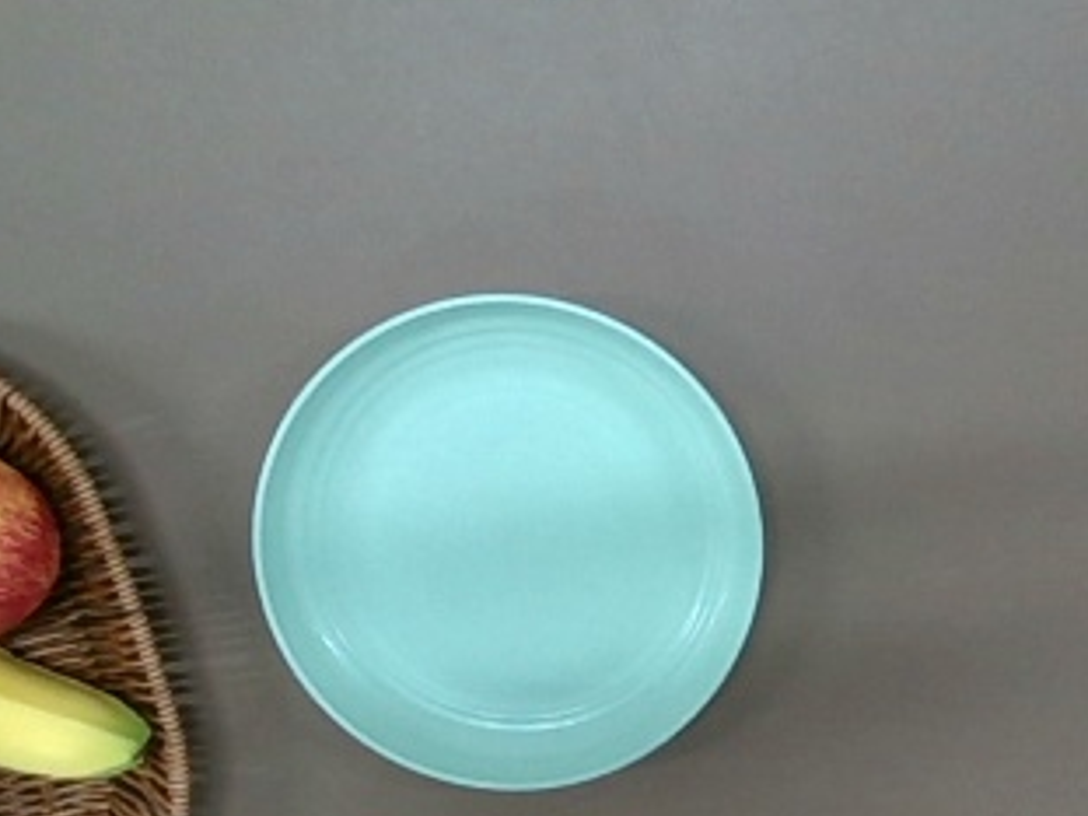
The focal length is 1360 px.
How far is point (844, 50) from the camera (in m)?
0.512
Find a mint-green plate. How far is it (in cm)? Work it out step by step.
Position in the image: (505, 513)
Edges: (329, 363), (688, 722)
Apparent span = √((688 - 329)² + (722 - 363)²) = 508 px
Real span ≈ 19.7 cm
Distance from the camera = focal length × real span / apparent span = 1360 × 19.7 / 508 = 52.7 cm
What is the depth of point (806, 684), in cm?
56.3
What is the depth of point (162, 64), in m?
0.510
